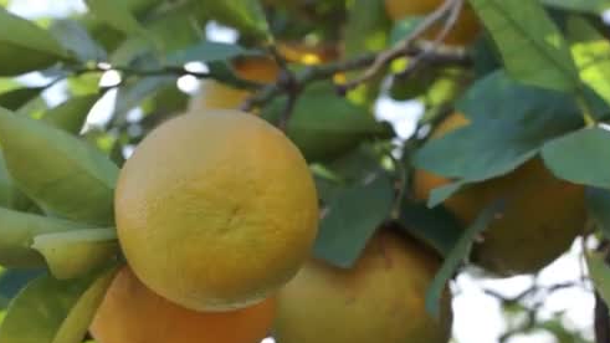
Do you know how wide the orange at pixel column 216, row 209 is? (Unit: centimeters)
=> 7.4 cm.
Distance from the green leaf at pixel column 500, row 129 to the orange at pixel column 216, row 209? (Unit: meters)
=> 0.199 m.
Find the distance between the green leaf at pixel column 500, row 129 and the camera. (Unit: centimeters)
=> 83.3 cm.
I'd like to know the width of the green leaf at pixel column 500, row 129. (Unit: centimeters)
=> 4.1 cm.
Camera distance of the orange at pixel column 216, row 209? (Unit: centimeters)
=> 68.1 cm.
